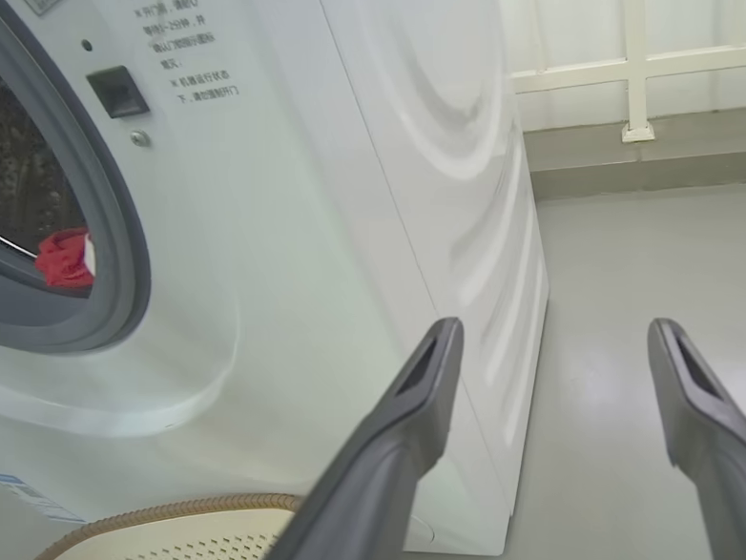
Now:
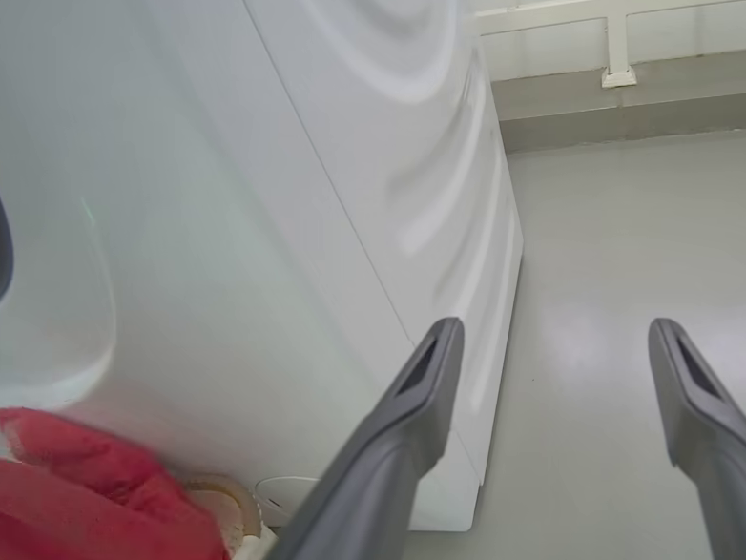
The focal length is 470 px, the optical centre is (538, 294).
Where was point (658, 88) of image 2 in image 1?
[675, 143]
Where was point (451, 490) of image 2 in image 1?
[488, 515]
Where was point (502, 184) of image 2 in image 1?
[532, 236]
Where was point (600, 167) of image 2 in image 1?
[621, 216]
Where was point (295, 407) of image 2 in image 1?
hidden
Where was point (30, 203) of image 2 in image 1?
[175, 266]
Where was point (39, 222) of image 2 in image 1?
[179, 280]
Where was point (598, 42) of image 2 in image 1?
[618, 98]
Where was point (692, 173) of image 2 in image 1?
[707, 223]
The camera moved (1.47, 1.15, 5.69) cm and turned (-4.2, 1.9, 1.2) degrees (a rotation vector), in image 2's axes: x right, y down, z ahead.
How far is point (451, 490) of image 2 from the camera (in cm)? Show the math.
In image 1: (488, 515)
Lens distortion: small
Corrected for the turn = (488, 515) rotated by (4.2, -1.9, -1.2) degrees = (478, 476)
Parallax in x = 478 - 451 = 27 px
Pixels from centre = 478 - 538 = -60 px
Depth = (focal length × move right - pixels from centre × move ahead) / parallax = (470 × 1.47 - (-60) × 5.69) / 27 = (690.9 - (-341.4)) / 27 = 1032.3 / 27 = 38.2 cm
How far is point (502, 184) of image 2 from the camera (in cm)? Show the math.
In image 1: (532, 236)
Lens distortion: small
Corrected for the turn = (532, 236) rotated by (4.2, -1.9, -1.2) degrees = (515, 201)
Parallax in y = 201 - 184 = 17 px
Pixels from centre = 201 - 294 = -93 px
Depth = (focal length × move down - pixels from centre × move ahead) / parallax = (470 × 1.15 - (-93) × 5.69) / 17 = (540.5 - (-529.17)) / 17 = 1069.67 / 17 = 62.9 cm
